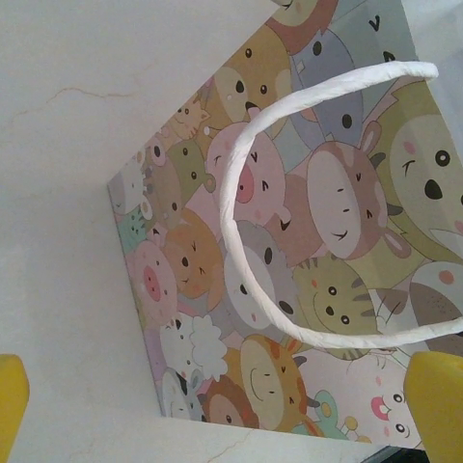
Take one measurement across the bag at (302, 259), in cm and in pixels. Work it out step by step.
Real size ≈ 21.0 cm
Edge pixels: (230, 59), (368, 441)
Size in pixels = √((368 - 230)² + (441 - 59)²) = 406 px
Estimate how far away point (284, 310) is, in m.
0.211
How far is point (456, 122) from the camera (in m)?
0.229
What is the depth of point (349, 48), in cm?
15.6
